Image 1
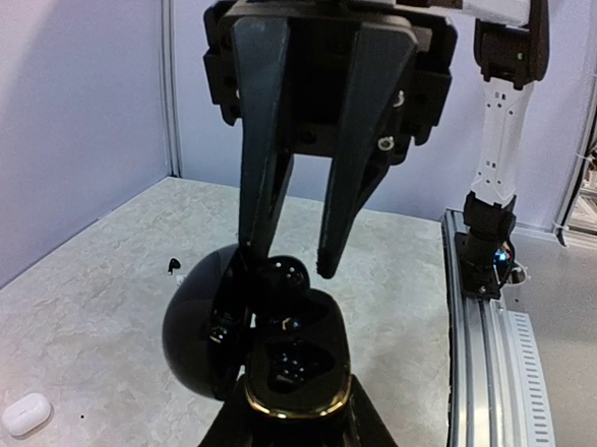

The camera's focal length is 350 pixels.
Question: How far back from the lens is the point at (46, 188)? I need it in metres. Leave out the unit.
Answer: 0.544

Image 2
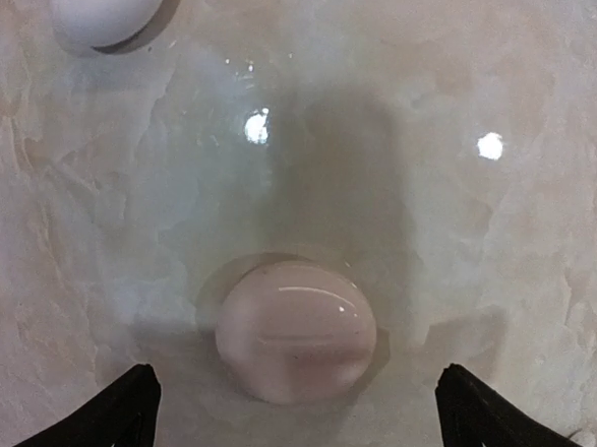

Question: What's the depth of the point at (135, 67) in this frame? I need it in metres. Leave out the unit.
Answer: 0.095

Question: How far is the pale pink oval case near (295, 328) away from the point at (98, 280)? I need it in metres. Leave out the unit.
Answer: 0.074

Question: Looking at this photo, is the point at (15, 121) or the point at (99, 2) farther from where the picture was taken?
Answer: point at (15, 121)

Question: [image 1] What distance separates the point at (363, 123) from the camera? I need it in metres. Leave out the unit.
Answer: 0.091

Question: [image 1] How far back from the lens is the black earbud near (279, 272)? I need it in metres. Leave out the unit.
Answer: 0.091

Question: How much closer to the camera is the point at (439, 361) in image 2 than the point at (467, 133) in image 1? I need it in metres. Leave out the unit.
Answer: 0.551

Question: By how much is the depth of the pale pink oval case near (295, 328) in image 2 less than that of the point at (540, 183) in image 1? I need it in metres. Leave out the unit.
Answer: 0.558

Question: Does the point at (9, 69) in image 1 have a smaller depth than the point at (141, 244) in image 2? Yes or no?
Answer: no

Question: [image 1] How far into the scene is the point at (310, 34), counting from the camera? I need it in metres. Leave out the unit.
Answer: 0.108

